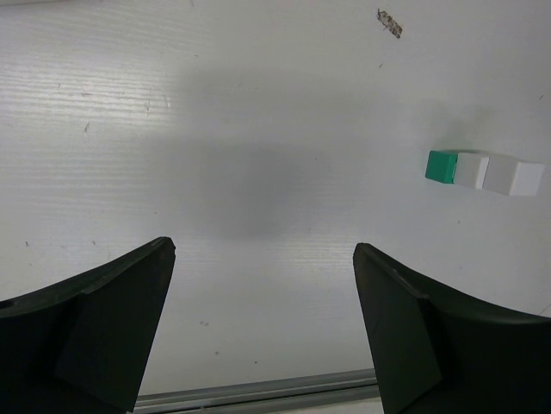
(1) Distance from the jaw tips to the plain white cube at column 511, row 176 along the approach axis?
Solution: Approx. 0.121m.
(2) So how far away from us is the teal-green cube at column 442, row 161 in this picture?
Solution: I'd estimate 0.338m.
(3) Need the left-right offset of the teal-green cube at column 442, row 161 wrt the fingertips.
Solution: Around 0.173m to the right.
